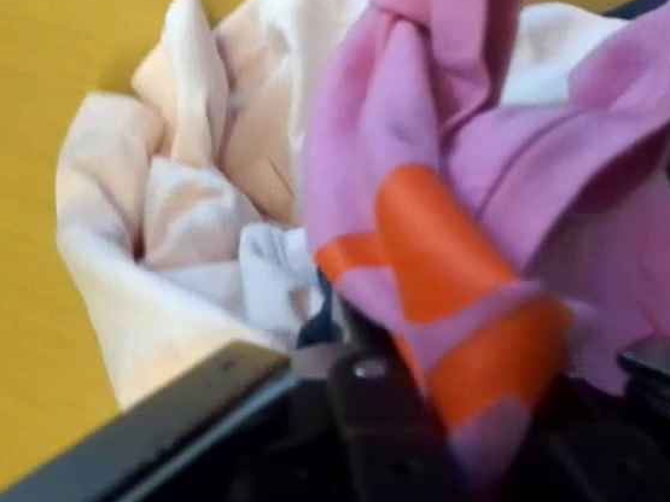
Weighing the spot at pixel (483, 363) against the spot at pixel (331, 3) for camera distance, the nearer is the spot at pixel (483, 363).
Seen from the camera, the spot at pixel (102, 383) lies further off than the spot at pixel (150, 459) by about 35.9 centimetres.
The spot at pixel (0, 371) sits 48.0 centimetres from the camera.
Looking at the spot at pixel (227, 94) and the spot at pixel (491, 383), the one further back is the spot at pixel (227, 94).
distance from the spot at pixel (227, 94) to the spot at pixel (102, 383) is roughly 18.6 centimetres
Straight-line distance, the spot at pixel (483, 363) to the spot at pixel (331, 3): 26.1 centimetres.
